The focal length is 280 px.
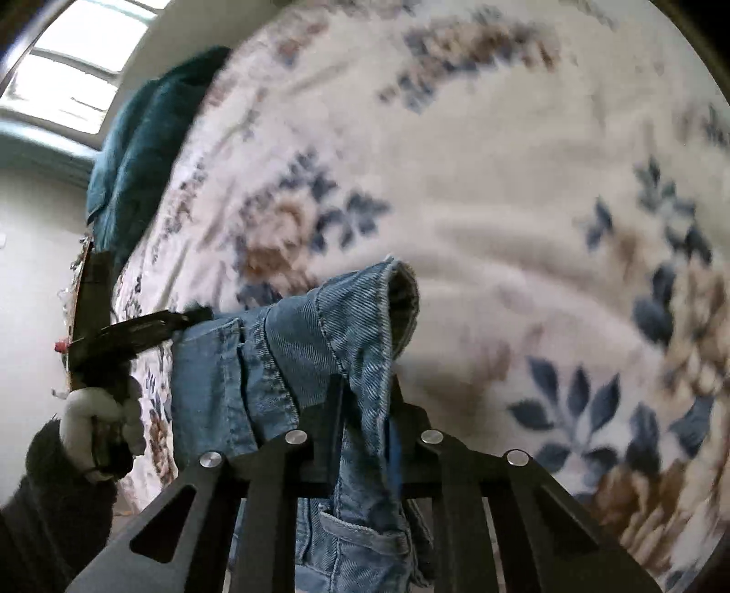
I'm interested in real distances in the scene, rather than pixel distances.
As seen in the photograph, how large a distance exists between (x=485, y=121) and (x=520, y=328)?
0.159m

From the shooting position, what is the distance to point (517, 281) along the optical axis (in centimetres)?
14.1

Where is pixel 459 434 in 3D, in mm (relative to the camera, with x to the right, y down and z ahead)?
(57, 71, 145)

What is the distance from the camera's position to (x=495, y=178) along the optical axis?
0.155 m

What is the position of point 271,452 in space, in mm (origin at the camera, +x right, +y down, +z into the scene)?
(-26, 41, 70)

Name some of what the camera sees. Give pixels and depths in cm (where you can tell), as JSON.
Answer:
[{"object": "window", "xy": [78, 69]}, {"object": "flowered bedspread", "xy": [502, 183], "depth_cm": 15.2}]

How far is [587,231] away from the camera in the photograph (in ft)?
0.391

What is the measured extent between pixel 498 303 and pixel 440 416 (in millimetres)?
74

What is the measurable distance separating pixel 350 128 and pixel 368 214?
122 millimetres

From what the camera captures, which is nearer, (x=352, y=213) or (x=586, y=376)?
(x=586, y=376)

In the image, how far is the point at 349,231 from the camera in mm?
222

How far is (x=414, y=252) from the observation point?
18.2 centimetres

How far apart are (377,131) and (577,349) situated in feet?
0.791

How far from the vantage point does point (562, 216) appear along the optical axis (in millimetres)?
128

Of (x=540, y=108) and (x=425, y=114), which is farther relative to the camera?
(x=425, y=114)

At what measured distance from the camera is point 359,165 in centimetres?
22.9

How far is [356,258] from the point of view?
21.1 cm

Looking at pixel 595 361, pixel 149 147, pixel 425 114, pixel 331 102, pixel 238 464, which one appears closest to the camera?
pixel 238 464
